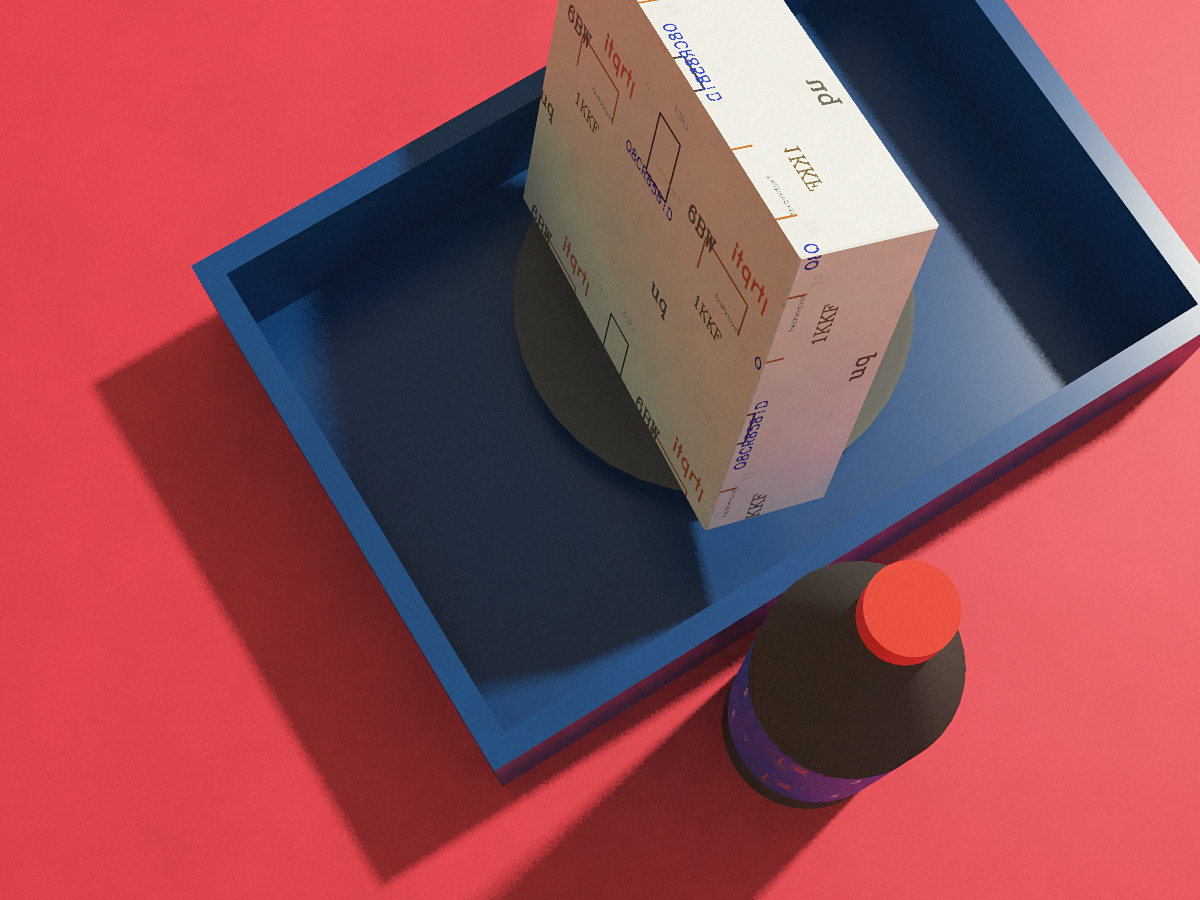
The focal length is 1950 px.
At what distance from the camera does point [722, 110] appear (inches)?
The camera is 28.4in from point [722, 110].
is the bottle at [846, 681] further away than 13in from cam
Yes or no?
Yes.
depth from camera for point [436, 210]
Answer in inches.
It's about 36.6in away.
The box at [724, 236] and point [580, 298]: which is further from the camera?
My answer is point [580, 298].
